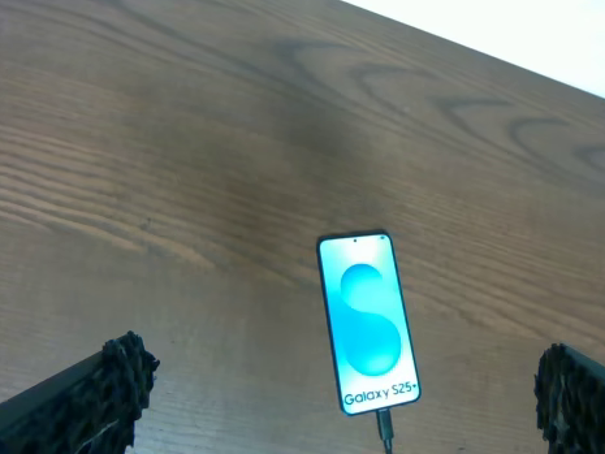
- the phone near (376, 375) width (real): 75 mm
- the phone near (376, 375) end-to-end length: 159 mm
